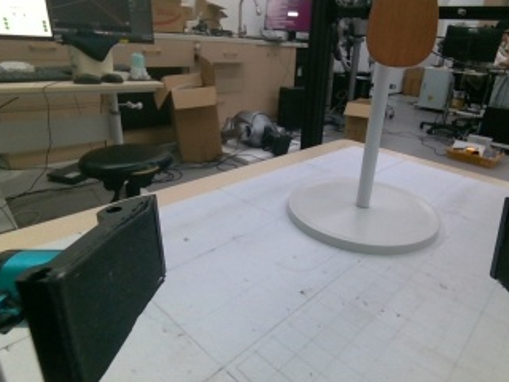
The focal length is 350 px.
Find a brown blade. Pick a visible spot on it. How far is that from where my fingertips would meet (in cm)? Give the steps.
Where the fingertips would meet: at (322, 213), depth ≈ 11.4 cm
Brown blade: at (403, 19), depth ≈ 35.7 cm
Forward = object depth − fingertip depth = 35.7 − 11.4 = 24.3 cm
Right of the fingertips ≈ 10.5 cm
Down from the fingertips ≈ -18.5 cm
Total distance = √(forward² + right² + down²) = √(24.3² + 10.5² + (-18.5)²) = 32.3 cm
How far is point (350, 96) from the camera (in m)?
3.867
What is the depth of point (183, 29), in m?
2.797
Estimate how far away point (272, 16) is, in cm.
353.6
